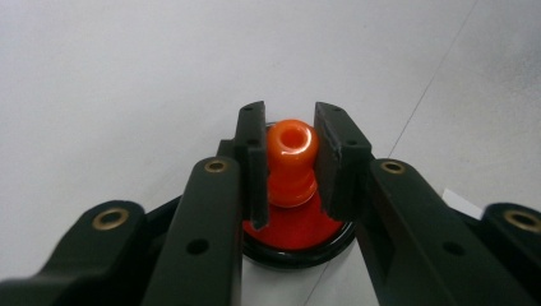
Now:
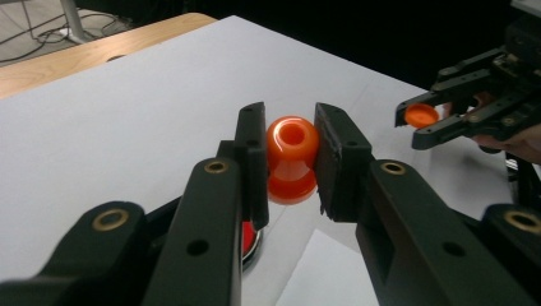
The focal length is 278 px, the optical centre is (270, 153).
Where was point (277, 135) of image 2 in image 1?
moved
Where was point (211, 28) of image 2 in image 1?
out of view
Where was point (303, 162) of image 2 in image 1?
moved
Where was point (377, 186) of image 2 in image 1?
on the gripper
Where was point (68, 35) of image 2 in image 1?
out of view
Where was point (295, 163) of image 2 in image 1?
moved
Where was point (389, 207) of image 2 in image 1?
on the gripper
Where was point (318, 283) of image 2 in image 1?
hidden
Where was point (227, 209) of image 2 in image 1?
on the gripper
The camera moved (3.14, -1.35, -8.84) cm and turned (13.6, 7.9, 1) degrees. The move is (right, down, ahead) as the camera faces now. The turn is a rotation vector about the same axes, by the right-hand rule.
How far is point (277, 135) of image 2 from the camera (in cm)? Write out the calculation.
Match in image 1: it moved, so can't triangulate
Estimated depth ~ 9.8 cm
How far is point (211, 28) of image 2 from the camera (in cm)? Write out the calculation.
Match in image 1: out of view, so can't triangulate
Estimated depth ~ 47.7 cm
